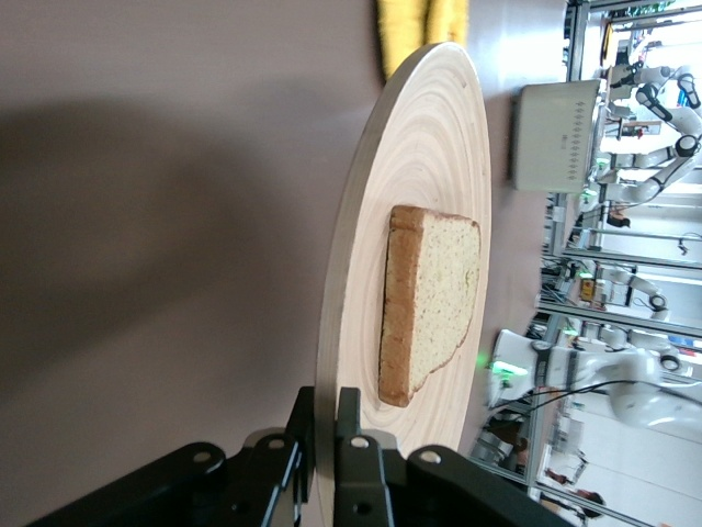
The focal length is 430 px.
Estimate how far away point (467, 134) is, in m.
0.287
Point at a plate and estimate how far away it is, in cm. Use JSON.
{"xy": [439, 143], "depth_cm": 26.4}
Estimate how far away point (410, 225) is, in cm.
23.3
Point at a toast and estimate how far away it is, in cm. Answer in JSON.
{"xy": [433, 298], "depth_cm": 25.8}
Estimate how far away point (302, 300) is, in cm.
41.1
